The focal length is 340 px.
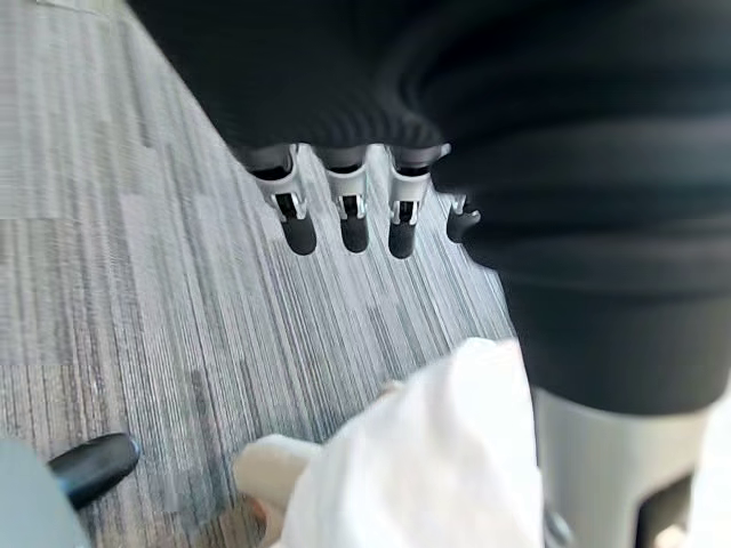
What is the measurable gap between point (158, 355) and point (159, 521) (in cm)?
20.5

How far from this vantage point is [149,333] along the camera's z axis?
49.3 centimetres

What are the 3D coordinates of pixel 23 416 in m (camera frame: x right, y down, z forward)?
(-0.411, 0.154, 0.401)

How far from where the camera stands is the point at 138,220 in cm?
54.3

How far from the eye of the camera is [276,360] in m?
0.57

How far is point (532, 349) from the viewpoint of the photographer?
0.243 ft

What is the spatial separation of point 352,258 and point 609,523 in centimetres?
66.7

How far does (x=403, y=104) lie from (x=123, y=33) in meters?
0.89

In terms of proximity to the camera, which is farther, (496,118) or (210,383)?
(210,383)

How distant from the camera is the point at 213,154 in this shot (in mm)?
650

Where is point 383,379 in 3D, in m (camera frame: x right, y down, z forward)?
(0.016, 0.179, 0.651)

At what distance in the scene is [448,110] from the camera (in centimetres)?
6.1

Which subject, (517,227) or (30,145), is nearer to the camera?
(517,227)

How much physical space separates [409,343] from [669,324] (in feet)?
2.19

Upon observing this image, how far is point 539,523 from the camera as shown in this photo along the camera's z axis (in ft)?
0.45

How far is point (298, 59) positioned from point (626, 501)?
0.353 ft

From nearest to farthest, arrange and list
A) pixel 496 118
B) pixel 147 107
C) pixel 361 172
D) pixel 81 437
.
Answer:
pixel 496 118 < pixel 361 172 < pixel 81 437 < pixel 147 107

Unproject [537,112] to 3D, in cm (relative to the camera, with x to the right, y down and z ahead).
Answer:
(2.5, -2.6, 5.2)

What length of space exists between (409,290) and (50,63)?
75.6cm

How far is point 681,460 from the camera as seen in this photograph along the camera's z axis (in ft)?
0.21

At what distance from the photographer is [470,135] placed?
62 millimetres

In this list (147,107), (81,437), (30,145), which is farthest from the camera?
(147,107)

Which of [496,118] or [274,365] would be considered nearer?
[496,118]
